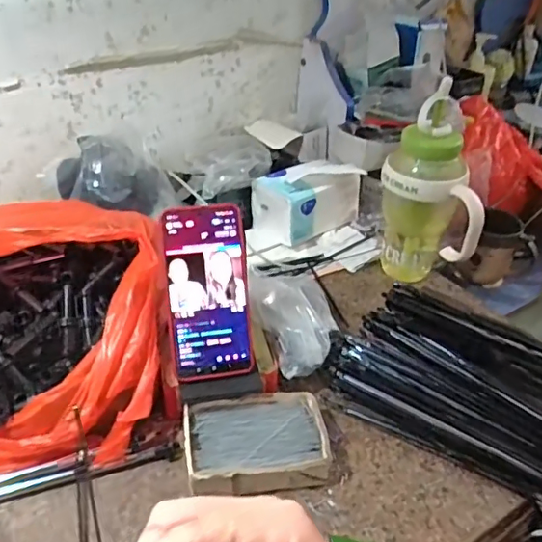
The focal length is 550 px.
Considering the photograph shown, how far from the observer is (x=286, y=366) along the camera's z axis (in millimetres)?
568

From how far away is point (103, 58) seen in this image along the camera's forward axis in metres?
0.73

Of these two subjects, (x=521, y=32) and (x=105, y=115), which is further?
(x=521, y=32)

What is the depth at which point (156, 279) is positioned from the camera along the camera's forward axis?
558mm

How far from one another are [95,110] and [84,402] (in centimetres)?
46.2

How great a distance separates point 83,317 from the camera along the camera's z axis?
55.8 cm

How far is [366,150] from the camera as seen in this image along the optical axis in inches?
32.65

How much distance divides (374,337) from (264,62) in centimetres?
51.7

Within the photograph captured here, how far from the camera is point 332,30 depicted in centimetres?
92.1

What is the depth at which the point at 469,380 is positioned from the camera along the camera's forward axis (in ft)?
1.89

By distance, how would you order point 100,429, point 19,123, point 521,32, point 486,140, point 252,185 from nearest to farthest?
point 100,429 → point 19,123 → point 252,185 → point 486,140 → point 521,32

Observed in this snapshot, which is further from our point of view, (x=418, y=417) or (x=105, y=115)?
(x=105, y=115)

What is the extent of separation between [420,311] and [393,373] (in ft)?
0.28

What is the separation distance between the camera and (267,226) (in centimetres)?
81.0

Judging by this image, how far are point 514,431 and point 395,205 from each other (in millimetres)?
315

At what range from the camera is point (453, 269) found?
879 millimetres

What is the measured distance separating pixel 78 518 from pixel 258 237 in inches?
18.56

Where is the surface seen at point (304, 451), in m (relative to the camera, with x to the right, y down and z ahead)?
(0.031, 0.169, 0.510)

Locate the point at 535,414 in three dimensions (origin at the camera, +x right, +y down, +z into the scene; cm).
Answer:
(26.6, 14.4, 54.9)

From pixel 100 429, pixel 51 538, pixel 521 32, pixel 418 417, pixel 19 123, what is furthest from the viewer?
pixel 521 32

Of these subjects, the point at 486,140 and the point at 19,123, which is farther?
the point at 486,140

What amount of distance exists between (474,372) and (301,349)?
186mm

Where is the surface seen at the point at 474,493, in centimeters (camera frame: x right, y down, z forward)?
(19.1, 20.8, 51.1)
